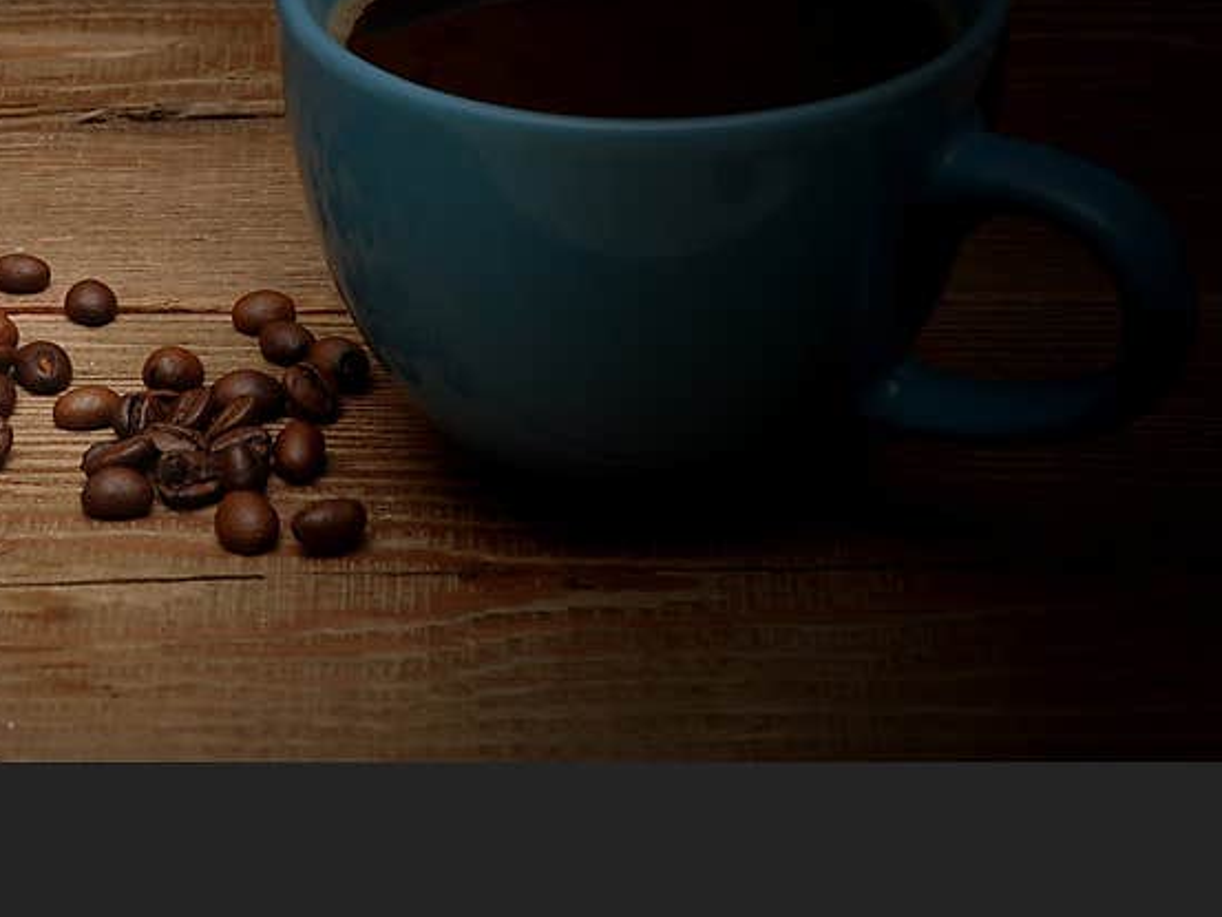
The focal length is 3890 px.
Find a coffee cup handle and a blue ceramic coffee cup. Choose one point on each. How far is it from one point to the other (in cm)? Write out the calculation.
Coffee cup handle: at (1114, 246), depth: about 49.3 cm
Blue ceramic coffee cup: at (688, 211), depth: about 49.1 cm
Gap across the image: about 5.4 cm
Depth gap = 49.3 - 49.1 = 0.2 cm
Straight-line distance = sqrt(gap across the image^2 + depth gap^2) = sqrt(5.4^2 + 0.2^2) = 5.4 cm
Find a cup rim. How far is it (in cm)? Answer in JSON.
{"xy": [635, 129], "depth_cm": 48.6}
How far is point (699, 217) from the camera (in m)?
0.49
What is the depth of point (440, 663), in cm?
51.9
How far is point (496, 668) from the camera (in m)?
0.52
